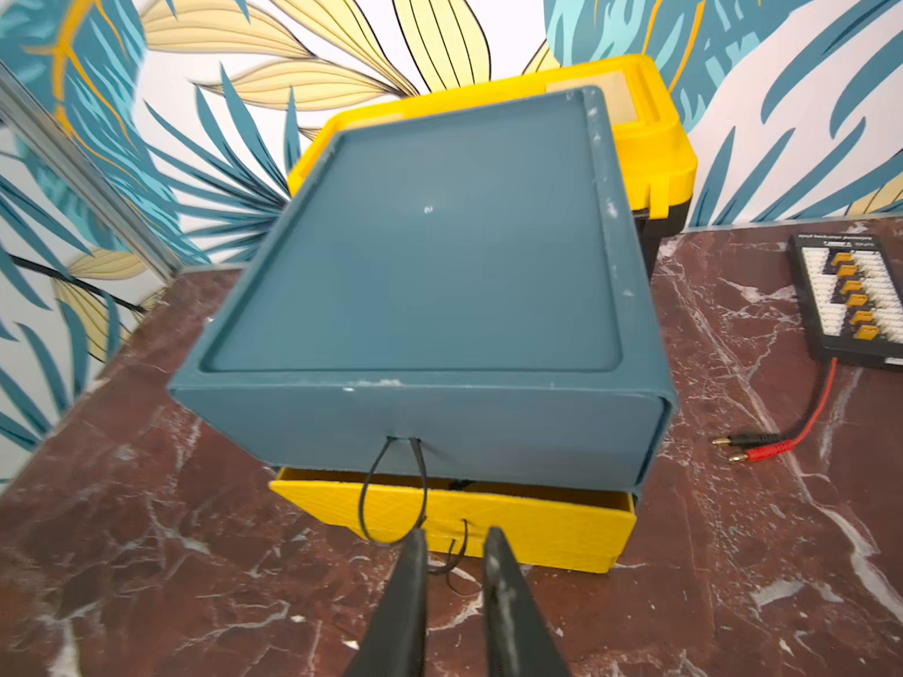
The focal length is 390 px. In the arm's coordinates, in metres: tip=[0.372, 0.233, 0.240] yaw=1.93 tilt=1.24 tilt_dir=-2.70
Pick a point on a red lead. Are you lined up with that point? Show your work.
Red lead: pixel (768, 452)
Going straight down, the gripper lands at: (527, 663)
Offset right in the image ≈ 0.197 m
Offset up in the image ≈ 0.114 m
Image right, in the arm's axes = (cos(yaw), sin(yaw)) = (cos(1.93), sin(1.93)) = (-0.352, 0.936)
Image up, in the arm's axes = (-sin(yaw), cos(yaw)) = (-0.936, -0.352)
Move = offset right * image right + offset up * image up = 0.197 * (-0.352, 0.936) + 0.114 * (-0.936, -0.352) = (-0.176, 0.144) m
New position = tip + move = (0.372, 0.233) + (-0.176, 0.144) = (0.196, 0.377) m
Length of the move = sqrt((-0.176)^2 + 0.144^2) = 0.227 m
Lined up (within 0.02 m)? 0.227 >= 0.02, so no
